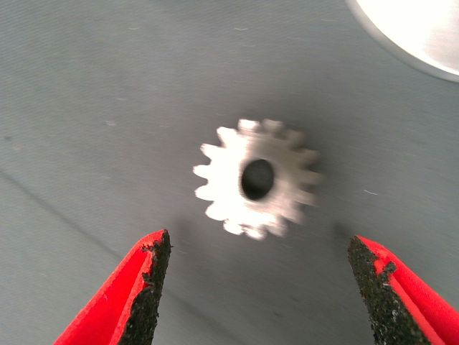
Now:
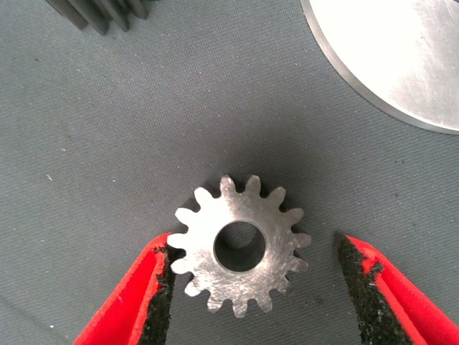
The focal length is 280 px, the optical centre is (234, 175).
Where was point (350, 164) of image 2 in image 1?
[376, 115]
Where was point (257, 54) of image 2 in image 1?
[293, 12]
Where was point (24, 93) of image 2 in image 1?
[89, 49]
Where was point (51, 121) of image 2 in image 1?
[111, 74]
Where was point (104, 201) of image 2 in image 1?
[155, 144]
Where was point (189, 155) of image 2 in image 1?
[229, 104]
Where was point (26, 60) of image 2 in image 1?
[90, 20]
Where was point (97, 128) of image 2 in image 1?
[149, 80]
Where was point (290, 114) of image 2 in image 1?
[321, 68]
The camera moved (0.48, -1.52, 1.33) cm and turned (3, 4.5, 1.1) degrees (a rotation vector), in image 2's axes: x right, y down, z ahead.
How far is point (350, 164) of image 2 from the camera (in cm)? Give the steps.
Match in image 1: (376, 115)
Lens distortion: small
With the camera's turn undone = (376, 115) rotated by (-3, -4.5, -1.1) degrees = (347, 130)
Parallax in y = 130 - 164 = -34 px
Pixels from centre = 130 - 175 = -45 px
Depth = (focal length * move down - pixels from centre * move ahead) / parallax = (280 * (-1.52) - (-45) * 1.33) / (-34) = (-425.6 - (-59.85)) / (-34) = -365.75 / (-34) = 10.8 cm
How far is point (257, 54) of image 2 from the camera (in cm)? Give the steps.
Match in image 1: (293, 12)
Lens distortion: small
With the camera's turn undone = (293, 12) rotated by (-3, -4.5, -1.1) degrees = (266, 32)
Parallax in y = 32 - 54 = -22 px
Pixels from centre = 32 - 175 = -143 px
Depth = (focal length * move down - pixels from centre * move ahead) / parallax = (280 * (-1.52) - (-143) * 1.33) / (-22) = (-425.6 - (-190.19)) / (-22) = -235.41 / (-22) = 10.7 cm
